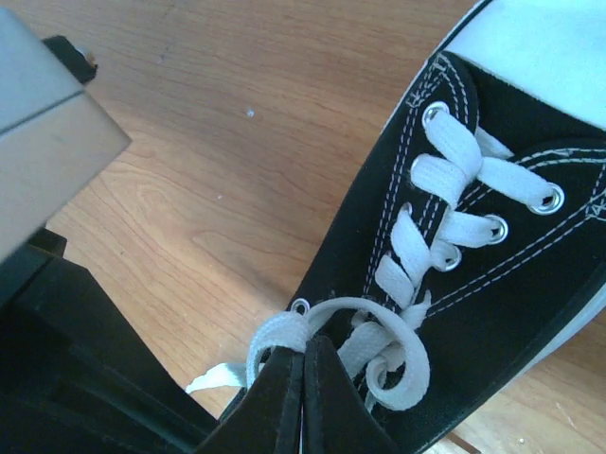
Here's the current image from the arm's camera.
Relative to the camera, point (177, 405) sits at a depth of 10.5 centimeters.
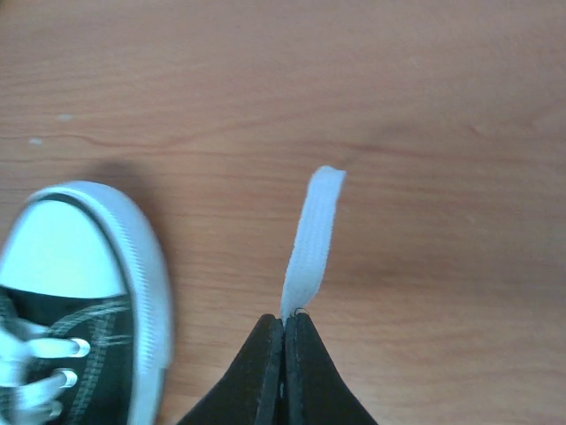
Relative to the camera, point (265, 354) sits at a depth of 7.1 centimeters.
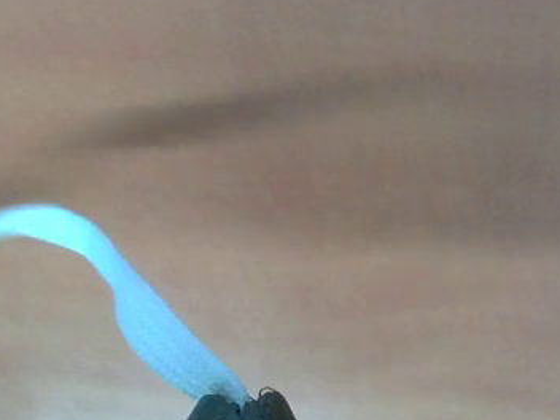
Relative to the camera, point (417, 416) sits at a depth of 18.5 centimeters.
